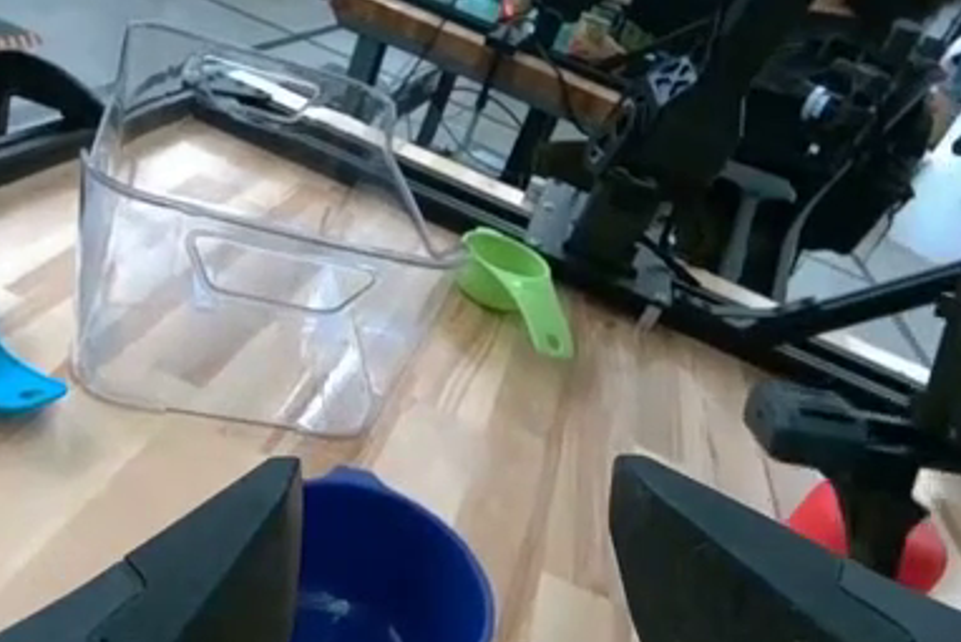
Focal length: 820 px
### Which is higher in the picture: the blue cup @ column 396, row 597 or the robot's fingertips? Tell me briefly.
In the picture, the robot's fingertips appear higher than the blue cup @ column 396, row 597.

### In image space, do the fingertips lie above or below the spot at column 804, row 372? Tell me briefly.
The fingertips appear below the spot at column 804, row 372 in the image.

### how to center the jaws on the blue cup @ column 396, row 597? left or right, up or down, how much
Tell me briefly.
It needs 0.9 cm left and 12.0 cm down.

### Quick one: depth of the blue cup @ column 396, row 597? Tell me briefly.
Maybe 28.2 cm.

